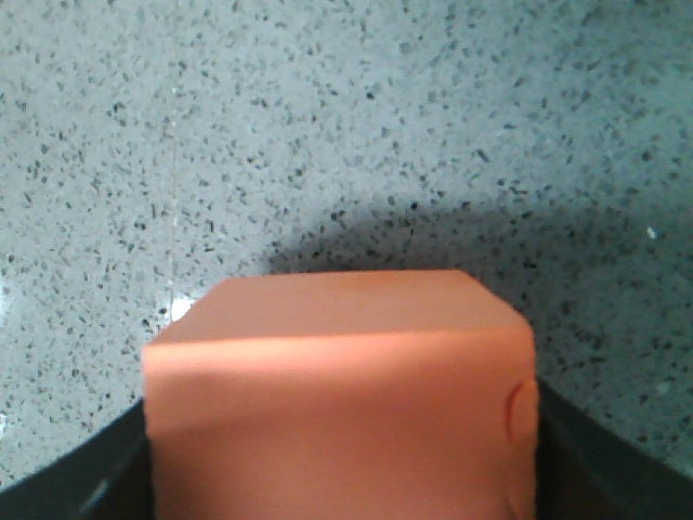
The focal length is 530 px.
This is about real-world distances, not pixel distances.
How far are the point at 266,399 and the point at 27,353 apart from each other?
110 millimetres

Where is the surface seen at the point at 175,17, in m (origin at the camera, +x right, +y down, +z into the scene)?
(-0.046, -0.060, 0.140)

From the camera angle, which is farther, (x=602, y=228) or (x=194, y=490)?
(x=602, y=228)

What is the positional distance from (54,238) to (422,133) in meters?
0.107

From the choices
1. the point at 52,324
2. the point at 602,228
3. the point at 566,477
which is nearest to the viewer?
the point at 566,477

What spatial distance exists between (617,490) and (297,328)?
1.93 inches

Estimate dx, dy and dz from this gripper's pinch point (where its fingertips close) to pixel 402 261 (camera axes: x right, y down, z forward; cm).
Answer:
(1.3, -2.9, 1.8)

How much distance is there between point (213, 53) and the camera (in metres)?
0.139

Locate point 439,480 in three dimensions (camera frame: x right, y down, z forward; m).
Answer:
(0.014, 0.036, 0.083)

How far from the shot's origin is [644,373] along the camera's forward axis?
128mm

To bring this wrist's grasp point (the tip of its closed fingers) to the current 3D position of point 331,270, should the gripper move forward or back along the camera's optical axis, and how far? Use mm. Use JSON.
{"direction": "forward", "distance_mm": 22}

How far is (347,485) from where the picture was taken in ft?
0.269

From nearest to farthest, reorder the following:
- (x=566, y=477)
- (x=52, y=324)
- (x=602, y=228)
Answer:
(x=566, y=477)
(x=602, y=228)
(x=52, y=324)

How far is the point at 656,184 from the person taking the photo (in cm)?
12.5

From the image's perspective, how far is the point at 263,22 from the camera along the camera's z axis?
135 millimetres

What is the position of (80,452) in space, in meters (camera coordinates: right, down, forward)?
(-0.039, 0.030, 0.078)

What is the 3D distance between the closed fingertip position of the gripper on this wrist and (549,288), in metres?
0.054

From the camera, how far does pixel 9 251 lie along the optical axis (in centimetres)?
15.4

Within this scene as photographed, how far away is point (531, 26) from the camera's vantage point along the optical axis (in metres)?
0.125

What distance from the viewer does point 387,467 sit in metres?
0.082

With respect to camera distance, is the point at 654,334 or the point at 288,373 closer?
the point at 288,373

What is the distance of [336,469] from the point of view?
0.269ft

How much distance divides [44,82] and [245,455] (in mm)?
123

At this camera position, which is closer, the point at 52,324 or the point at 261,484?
the point at 261,484

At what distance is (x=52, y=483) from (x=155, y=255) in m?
0.083

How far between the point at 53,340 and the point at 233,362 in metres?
0.099

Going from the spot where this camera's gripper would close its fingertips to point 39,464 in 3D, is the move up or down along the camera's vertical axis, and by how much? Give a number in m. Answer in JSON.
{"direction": "down", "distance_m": 0.031}
